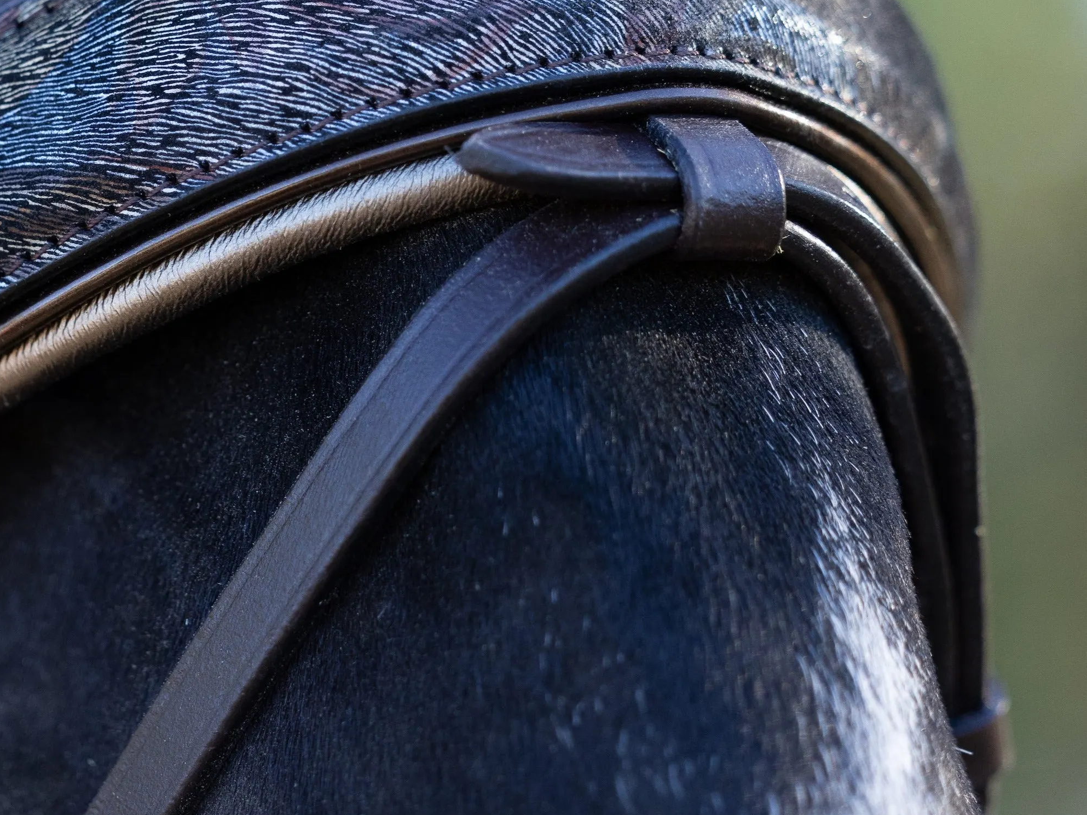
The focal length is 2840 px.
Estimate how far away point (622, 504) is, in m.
0.340
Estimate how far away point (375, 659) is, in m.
0.343
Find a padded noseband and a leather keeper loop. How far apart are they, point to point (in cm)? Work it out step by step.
Padded noseband: at (241, 179), depth ~ 35.7 cm
Leather keeper loop: at (723, 188), depth ~ 34.9 cm
Difference in the image plane ~ 5.9 cm
Depth difference = 35.7 - 34.9 = 0.8 cm
Straight-line distance = sqrt(difference in the image plane**2 + depth difference**2) = sqrt(5.9**2 + 0.8**2) = 6.0 cm
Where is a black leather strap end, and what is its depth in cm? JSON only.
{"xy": [573, 161], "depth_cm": 34.5}
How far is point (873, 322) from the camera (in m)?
0.374
